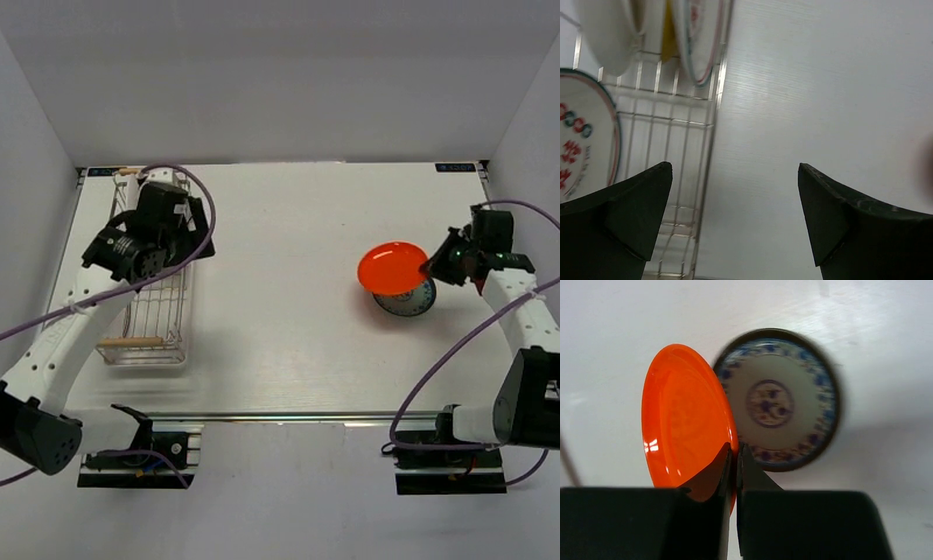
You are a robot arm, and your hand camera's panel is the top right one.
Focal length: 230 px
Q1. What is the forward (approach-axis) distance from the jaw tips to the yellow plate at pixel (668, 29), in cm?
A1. approx. 14.2 centimetres

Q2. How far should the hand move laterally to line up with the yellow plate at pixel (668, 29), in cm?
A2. left by 6.7 centimetres

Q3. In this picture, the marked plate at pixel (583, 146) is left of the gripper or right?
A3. left

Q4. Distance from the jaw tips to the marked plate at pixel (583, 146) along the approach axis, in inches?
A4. approx. 3.6 inches

